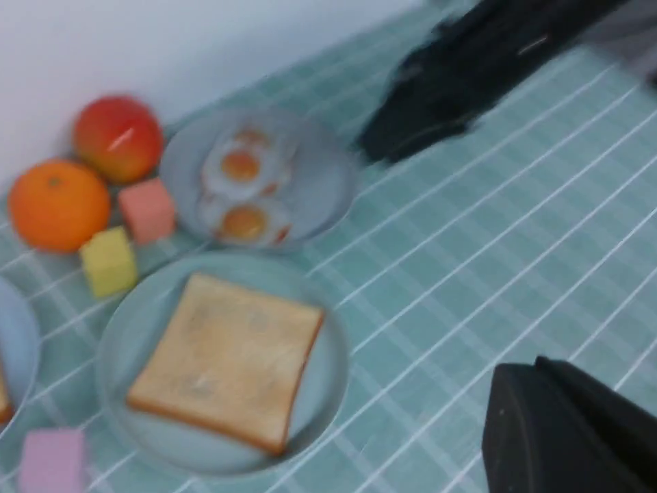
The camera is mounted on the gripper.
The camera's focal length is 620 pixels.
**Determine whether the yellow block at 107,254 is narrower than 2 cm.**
No.

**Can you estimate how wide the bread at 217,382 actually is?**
Around 10.9 cm.

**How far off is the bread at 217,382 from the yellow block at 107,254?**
Around 13.8 cm.

